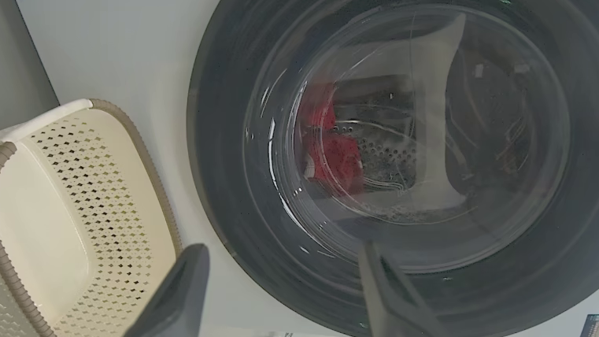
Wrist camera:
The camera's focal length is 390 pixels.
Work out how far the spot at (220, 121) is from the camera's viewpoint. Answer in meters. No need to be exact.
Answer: Depth: 0.38 meters.
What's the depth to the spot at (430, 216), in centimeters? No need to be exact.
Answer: About 46 centimeters.
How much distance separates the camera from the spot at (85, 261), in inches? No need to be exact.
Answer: It's 19 inches away.
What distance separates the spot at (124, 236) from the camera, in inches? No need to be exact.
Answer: The spot at (124, 236) sits about 19 inches away.
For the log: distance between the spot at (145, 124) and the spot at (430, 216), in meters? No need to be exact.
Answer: About 0.34 meters, straight-line.
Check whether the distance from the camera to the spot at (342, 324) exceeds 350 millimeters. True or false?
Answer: true
